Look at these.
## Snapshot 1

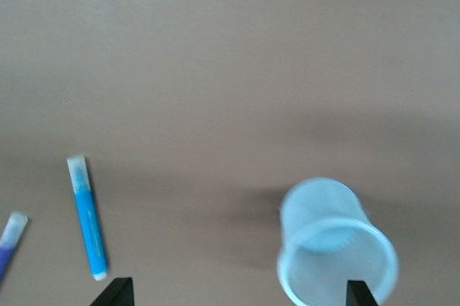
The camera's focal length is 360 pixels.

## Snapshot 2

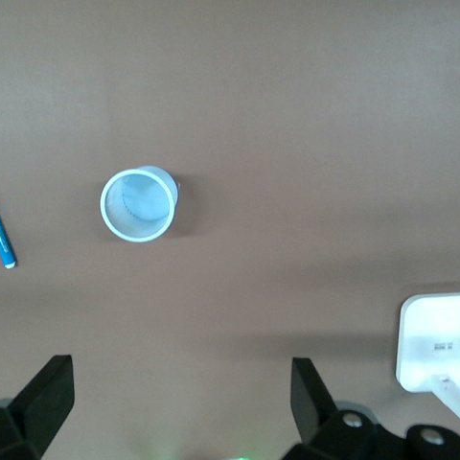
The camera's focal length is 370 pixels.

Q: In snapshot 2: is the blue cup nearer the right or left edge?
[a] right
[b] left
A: [b] left
